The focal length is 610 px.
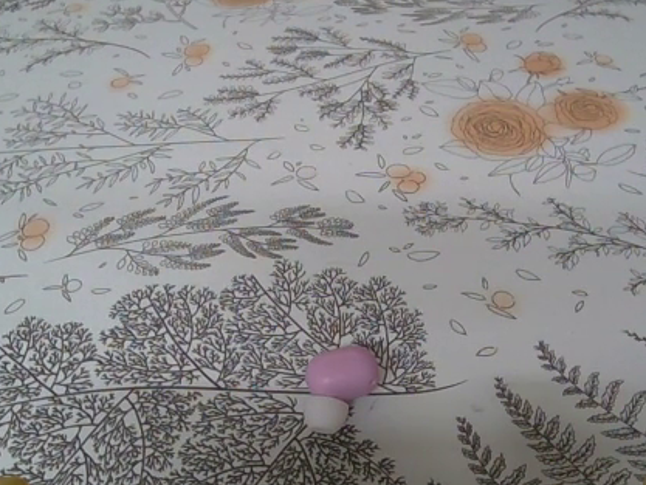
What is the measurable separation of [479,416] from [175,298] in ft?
0.350

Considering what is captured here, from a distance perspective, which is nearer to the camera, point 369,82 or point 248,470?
point 248,470

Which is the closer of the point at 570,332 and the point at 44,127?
the point at 570,332

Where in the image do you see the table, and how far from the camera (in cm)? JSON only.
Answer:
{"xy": [529, 275], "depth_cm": 20.6}

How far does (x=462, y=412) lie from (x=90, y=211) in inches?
6.27

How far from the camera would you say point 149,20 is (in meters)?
0.339

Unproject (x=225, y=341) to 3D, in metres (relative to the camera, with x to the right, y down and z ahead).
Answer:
(-0.031, 0.032, 0.194)

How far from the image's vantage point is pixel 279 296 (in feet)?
0.675

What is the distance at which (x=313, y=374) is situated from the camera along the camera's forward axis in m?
0.172

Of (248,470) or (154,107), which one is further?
(154,107)

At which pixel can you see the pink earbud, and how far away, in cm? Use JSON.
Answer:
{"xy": [343, 386], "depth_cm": 17.0}

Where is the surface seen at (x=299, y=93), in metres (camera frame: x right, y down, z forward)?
(-0.011, -0.069, 0.285)

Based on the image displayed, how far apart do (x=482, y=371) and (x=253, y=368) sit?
7.1cm

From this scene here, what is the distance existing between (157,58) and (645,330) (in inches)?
10.01

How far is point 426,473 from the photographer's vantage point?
0.162 meters

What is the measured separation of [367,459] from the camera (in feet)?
0.543

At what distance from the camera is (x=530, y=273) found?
20.7cm

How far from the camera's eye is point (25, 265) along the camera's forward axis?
0.725 feet

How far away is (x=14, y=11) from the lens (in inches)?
13.96
